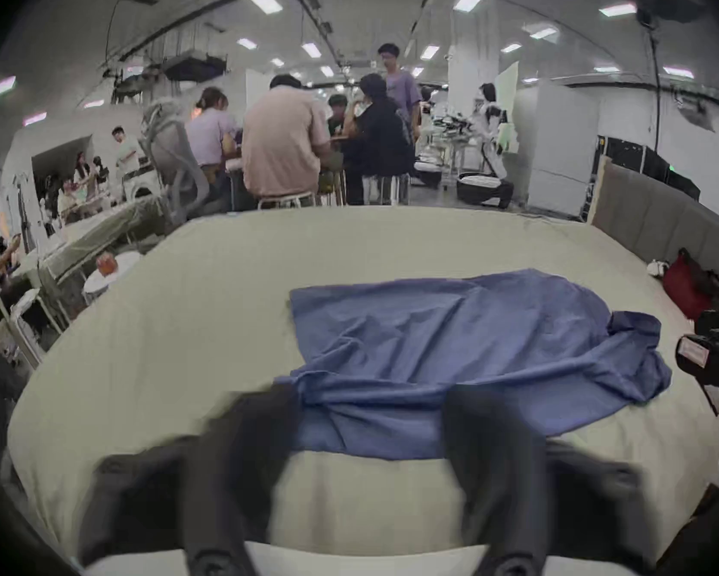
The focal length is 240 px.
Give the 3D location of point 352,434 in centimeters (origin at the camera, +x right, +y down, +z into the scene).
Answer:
(-0.8, 15.5, 23.2)

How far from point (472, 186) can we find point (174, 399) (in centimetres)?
308.8

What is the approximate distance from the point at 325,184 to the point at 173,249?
1.362 metres

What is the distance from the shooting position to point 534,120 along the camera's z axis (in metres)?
2.044

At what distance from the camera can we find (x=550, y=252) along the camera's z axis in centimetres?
59.1

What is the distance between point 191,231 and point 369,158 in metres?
1.387

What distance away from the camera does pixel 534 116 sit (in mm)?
2013

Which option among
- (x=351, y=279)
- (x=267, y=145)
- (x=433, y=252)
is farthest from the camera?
(x=267, y=145)

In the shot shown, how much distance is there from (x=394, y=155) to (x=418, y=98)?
2.448 ft

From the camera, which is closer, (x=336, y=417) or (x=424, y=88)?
(x=336, y=417)

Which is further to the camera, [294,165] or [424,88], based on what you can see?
[424,88]

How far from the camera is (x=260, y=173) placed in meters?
1.099

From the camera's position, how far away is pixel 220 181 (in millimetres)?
1338

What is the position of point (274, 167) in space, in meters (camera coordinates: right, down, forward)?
(-0.430, -0.602, 1.094)

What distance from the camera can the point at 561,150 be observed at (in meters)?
2.042

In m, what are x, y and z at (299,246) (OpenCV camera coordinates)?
(-0.160, -0.108, 0.629)

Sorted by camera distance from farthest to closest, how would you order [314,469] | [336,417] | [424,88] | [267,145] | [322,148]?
1. [424,88]
2. [322,148]
3. [267,145]
4. [336,417]
5. [314,469]

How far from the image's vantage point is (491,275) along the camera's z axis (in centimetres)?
45.1

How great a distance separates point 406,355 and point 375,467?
15.6cm

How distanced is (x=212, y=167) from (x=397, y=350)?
162.6 cm

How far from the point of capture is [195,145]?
3.835ft

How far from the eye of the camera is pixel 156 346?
1.088 feet

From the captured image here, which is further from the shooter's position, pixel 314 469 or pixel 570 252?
pixel 570 252
